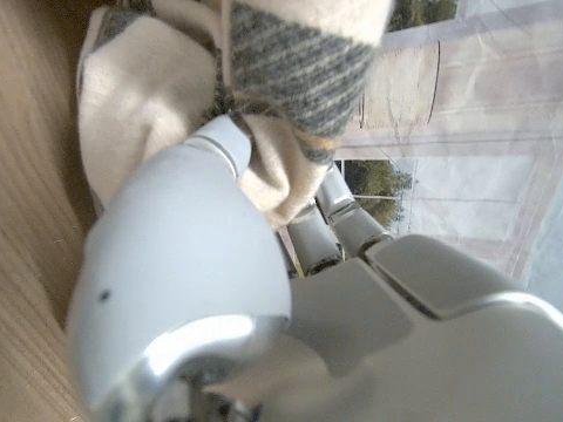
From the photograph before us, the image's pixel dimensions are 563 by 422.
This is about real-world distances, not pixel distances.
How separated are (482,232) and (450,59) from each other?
29.4cm

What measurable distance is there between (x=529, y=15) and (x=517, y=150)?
17.0 centimetres

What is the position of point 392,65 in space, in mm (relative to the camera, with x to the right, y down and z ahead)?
(176, -218, 451)

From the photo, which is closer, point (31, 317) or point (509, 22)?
point (31, 317)

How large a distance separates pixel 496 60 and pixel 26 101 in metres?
0.559

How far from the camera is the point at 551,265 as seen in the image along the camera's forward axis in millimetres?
524

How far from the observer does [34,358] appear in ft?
0.593

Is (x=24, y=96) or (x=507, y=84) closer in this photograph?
(x=24, y=96)

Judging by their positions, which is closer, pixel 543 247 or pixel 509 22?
pixel 509 22

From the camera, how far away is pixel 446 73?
0.435 meters

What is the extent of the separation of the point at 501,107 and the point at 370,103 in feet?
0.604

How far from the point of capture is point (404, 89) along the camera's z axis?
46.1cm

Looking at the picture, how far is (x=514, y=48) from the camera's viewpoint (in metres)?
0.401

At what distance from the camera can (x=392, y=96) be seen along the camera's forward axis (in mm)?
472

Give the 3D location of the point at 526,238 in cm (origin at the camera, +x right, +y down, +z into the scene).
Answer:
(43.1, 4.6, 51.3)

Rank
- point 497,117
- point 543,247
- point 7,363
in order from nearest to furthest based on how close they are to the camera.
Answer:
point 7,363 < point 497,117 < point 543,247

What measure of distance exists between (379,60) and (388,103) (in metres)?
0.067

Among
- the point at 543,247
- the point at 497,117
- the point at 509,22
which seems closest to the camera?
the point at 509,22

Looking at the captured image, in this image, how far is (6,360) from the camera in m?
0.164

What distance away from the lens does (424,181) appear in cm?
51.8

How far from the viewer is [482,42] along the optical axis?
0.407 meters

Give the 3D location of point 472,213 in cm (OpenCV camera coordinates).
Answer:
(34.6, 0.6, 52.0)

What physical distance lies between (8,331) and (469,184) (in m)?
0.630
